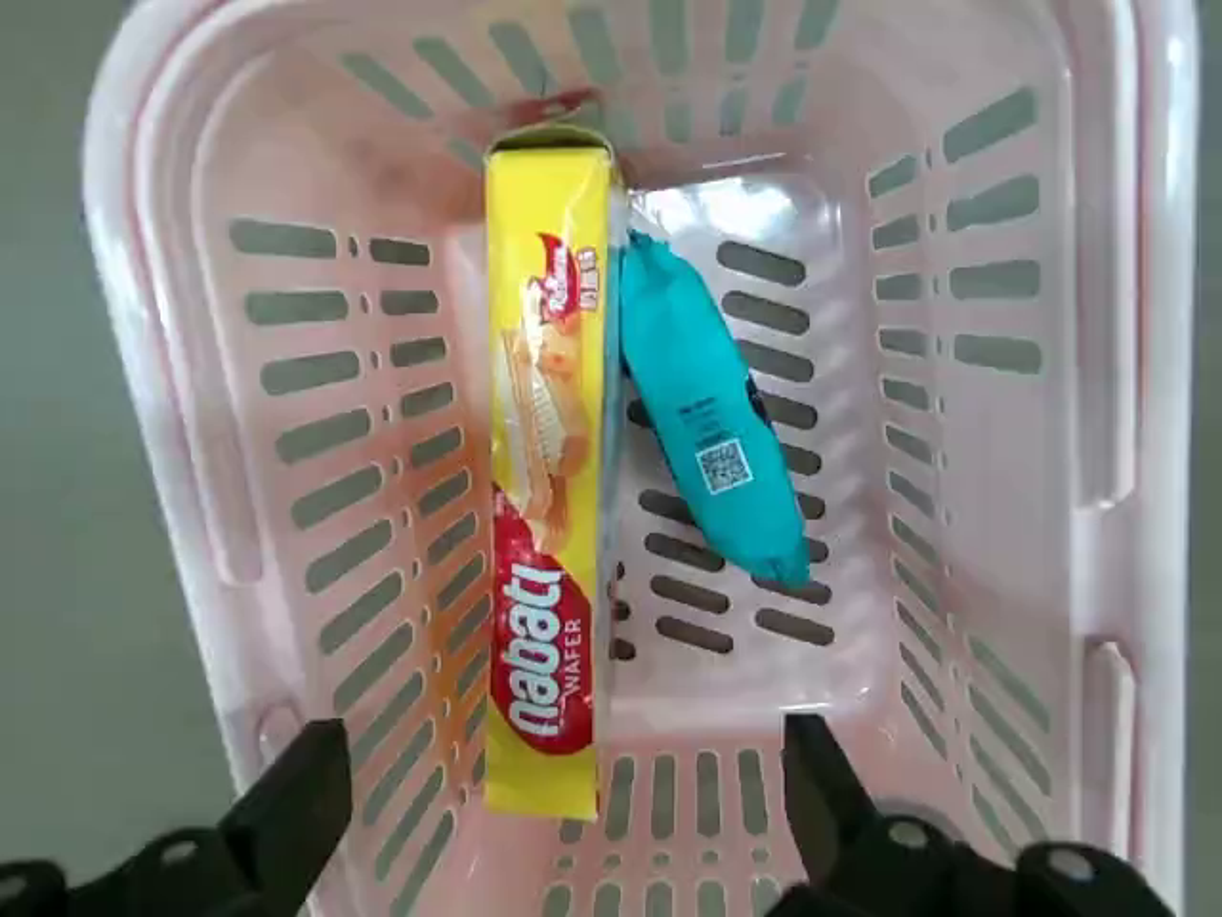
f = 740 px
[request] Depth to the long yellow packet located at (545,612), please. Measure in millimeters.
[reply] 209 millimeters from the camera.
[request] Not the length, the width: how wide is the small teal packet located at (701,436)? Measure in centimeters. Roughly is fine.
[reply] I'd say 3 centimeters.
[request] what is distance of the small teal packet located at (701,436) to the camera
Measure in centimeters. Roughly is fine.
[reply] Its depth is about 24 centimeters.
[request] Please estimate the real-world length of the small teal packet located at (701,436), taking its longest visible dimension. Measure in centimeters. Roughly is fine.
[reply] Roughly 12 centimeters.
